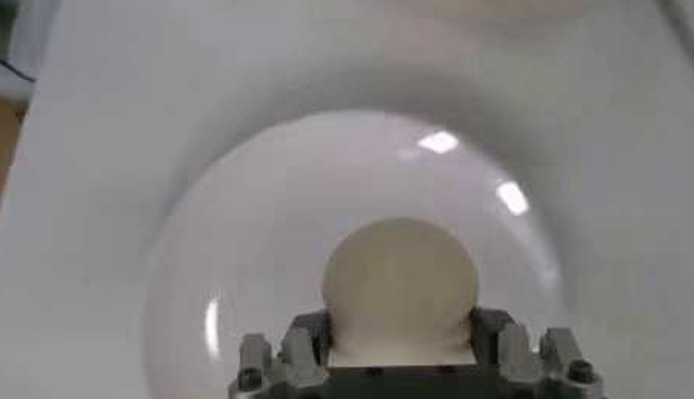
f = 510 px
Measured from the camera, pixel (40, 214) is 0.382 m away.
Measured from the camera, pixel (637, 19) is 0.416 m away.
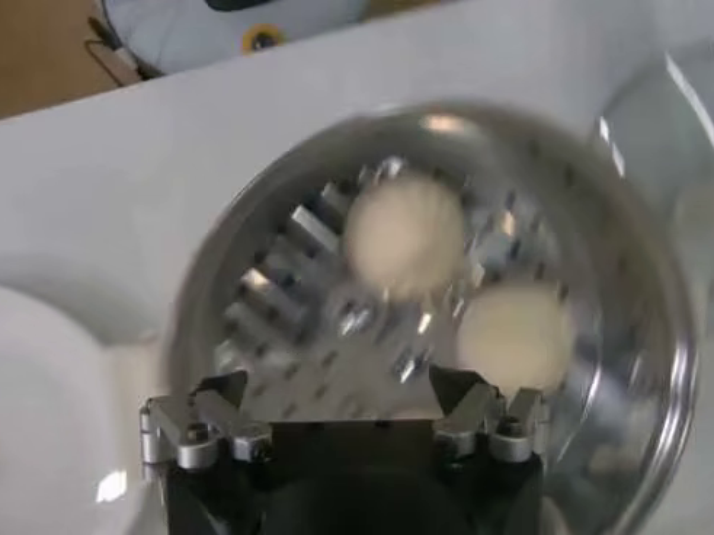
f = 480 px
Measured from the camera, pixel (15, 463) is 0.421 m away.
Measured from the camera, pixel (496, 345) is 0.318 m away.
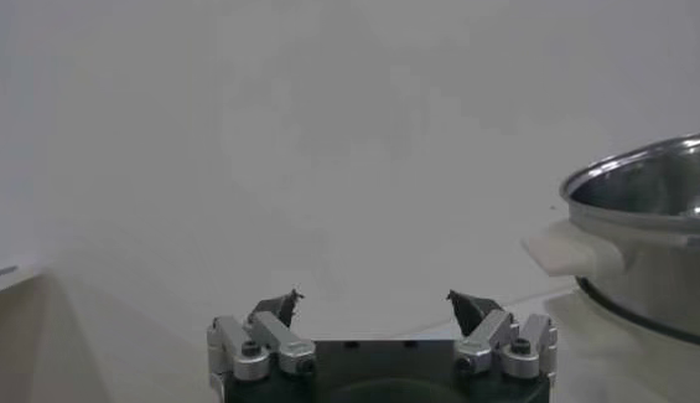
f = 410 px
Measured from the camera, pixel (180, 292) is 0.616 m away.
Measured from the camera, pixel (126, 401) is 0.649 m away.
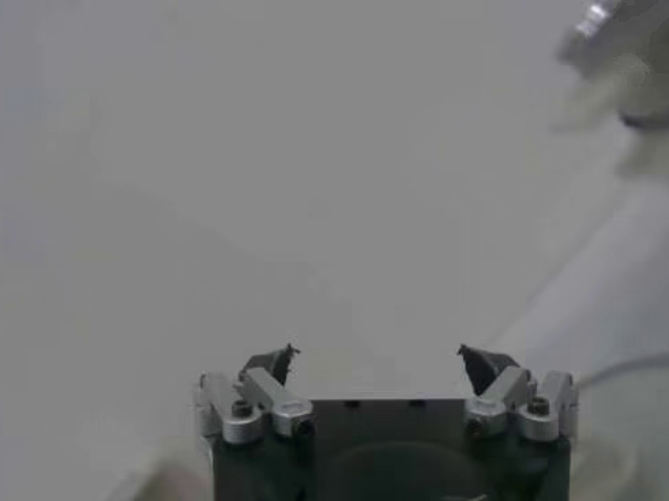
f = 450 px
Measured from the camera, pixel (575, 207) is 0.612 m away.
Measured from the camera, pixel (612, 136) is 0.602 m away.
